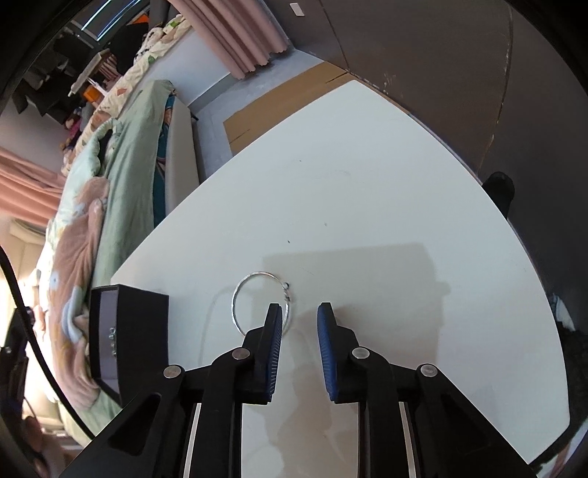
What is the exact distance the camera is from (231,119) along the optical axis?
1029 mm

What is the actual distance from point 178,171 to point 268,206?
686 millimetres

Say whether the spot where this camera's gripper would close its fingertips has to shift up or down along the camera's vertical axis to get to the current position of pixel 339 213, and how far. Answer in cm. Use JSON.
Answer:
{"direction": "up", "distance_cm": 6.2}

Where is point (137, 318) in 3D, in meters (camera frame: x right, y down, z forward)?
(-0.140, 0.057, 0.157)

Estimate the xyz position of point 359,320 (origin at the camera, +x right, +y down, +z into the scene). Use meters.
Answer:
(0.035, 0.038, 0.121)

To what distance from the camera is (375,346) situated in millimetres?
113

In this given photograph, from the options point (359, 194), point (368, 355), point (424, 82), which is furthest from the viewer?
point (424, 82)

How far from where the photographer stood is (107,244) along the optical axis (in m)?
0.342

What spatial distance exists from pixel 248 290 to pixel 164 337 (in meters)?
0.109

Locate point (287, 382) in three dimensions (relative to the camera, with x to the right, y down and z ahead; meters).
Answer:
(-0.006, 0.082, 0.128)

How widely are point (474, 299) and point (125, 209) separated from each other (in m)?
0.570

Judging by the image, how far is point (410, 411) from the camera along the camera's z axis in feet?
0.186

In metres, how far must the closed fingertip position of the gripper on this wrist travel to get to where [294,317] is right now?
0.010

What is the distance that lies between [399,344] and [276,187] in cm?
14.1

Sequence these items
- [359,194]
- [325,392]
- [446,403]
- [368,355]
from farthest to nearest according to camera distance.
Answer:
[359,194] > [325,392] > [368,355] > [446,403]

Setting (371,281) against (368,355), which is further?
(371,281)

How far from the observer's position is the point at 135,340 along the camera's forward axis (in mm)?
150

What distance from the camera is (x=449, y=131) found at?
1.564 feet

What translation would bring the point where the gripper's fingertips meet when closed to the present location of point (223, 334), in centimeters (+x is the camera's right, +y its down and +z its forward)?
(-5.7, 2.5, 2.9)

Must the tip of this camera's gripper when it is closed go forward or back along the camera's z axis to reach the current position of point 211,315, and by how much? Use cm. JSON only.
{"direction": "forward", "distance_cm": 3.8}

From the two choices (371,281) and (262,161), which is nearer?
(371,281)

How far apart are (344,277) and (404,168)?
0.083 metres

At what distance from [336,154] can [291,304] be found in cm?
11.2

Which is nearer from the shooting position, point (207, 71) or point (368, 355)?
point (368, 355)

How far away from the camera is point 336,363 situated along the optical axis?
74mm

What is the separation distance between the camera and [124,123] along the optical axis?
2.250 ft

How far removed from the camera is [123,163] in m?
0.462
